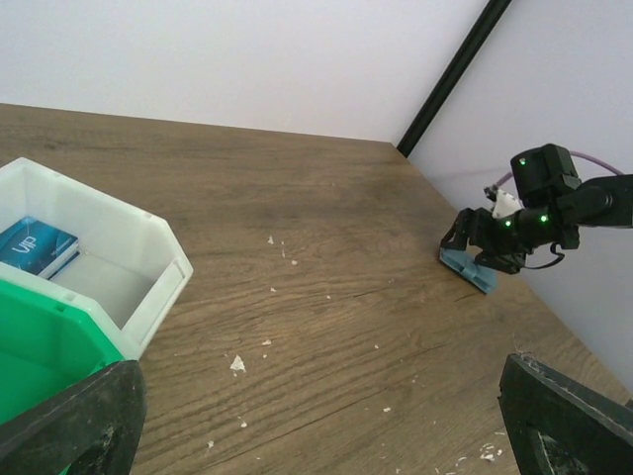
**What's the range from the camera to pixel (x=132, y=354)? No need to be exact.**
30 cm.

**How far is pixel (x=530, y=133) away from pixel (x=276, y=40)? No need to be exact.**
53 cm.

**What distance is there between pixel (x=132, y=354) and pixel (x=476, y=157)? No need to be exact.**
81 cm.

**At what distance from the camera does pixel (x=476, y=157) appear? No need to be exact.**
87 cm.

**I want to know how far pixel (x=276, y=40) is from the camera. No need to be exact.**
64 cm.

**Camera-to-pixel (x=306, y=453) range? No need to be exact.**
35 cm.

**Pixel (x=530, y=133) is how far from the camera? No need to be exact.**
78 cm.

**For this image, determine the depth of pixel (x=159, y=209). No need to be exact.**
49 cm.

